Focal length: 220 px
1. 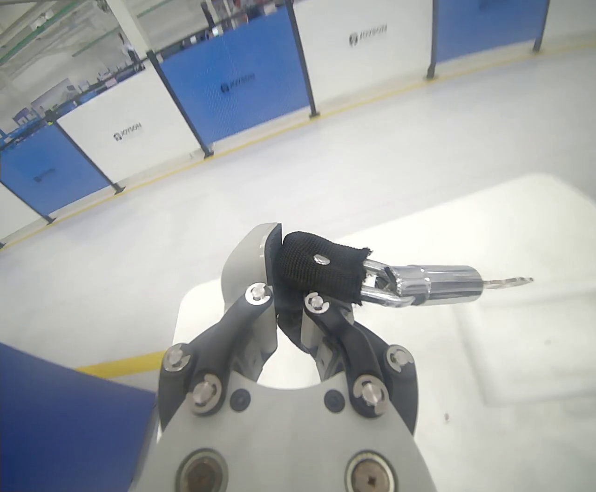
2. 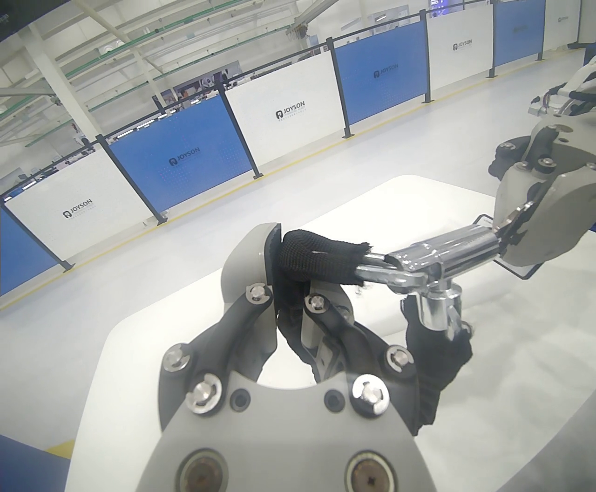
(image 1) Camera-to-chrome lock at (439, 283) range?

about 0.3 ft

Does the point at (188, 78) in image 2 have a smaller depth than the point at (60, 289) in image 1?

no

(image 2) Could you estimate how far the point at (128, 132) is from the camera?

about 8.3 ft

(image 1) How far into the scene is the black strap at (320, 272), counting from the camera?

about 0.3 ft

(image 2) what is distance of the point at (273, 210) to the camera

about 7.5 ft

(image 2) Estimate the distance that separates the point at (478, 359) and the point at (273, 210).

about 7.0 ft

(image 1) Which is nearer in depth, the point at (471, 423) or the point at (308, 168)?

the point at (471, 423)

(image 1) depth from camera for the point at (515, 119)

about 5.6 ft

